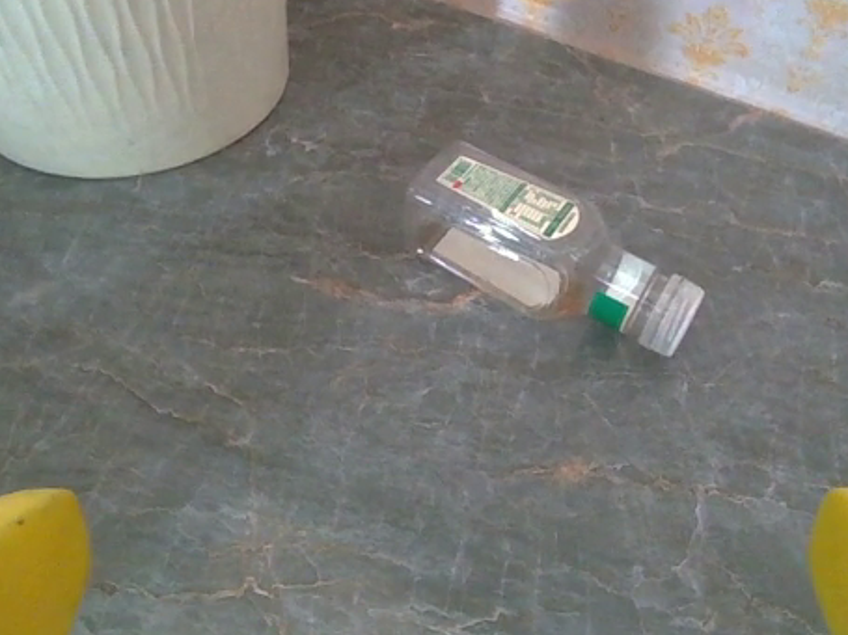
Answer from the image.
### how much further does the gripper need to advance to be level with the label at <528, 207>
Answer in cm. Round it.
28 centimeters

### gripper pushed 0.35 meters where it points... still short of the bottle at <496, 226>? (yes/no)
no

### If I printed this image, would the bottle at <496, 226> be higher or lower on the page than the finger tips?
higher

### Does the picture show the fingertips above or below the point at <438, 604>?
above

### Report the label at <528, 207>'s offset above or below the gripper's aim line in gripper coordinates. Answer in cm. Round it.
down by 7 centimeters

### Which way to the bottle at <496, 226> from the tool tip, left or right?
right

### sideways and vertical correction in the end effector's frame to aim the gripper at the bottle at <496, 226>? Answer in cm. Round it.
right by 2 centimeters, then down by 8 centimeters

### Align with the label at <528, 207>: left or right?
right

